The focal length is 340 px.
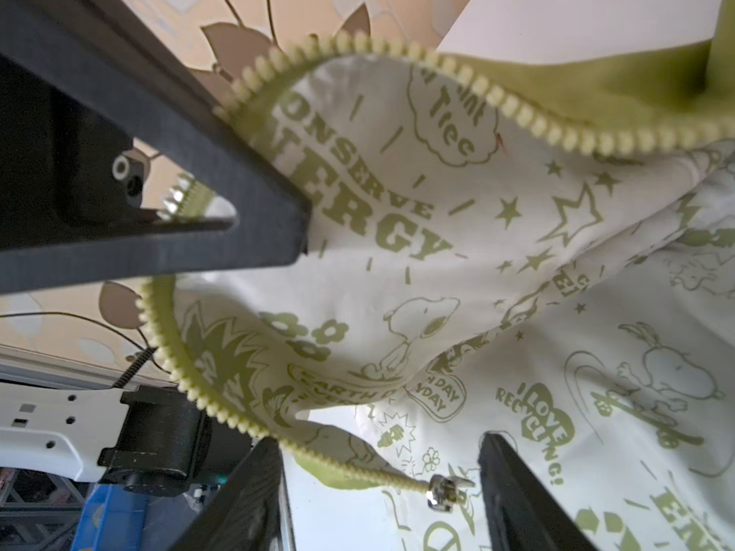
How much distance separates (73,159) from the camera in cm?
8.6

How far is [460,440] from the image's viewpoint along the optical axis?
23.5cm

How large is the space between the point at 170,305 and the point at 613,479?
0.705 ft

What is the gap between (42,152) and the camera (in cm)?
8.2

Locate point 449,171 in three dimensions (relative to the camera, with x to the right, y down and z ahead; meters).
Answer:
(0.022, -0.027, 0.090)

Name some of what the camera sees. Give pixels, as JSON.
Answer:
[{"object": "small metal slider", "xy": [446, 490]}]

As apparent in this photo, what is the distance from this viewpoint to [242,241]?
0.075m

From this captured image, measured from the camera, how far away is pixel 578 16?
1.002 ft

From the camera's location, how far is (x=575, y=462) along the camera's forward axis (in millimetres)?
183

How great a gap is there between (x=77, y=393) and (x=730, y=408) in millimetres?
472

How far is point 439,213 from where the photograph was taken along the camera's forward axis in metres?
0.092

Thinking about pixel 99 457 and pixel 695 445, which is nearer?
pixel 695 445

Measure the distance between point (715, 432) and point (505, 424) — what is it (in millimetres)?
99

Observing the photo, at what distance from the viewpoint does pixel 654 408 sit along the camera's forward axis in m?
0.168

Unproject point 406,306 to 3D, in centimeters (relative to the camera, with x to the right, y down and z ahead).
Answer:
(1.3, 0.9, 10.7)

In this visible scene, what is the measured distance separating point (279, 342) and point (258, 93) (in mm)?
67

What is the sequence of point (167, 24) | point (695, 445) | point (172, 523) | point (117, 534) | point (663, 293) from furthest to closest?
point (117, 534), point (172, 523), point (167, 24), point (663, 293), point (695, 445)

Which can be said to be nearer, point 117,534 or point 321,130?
point 321,130
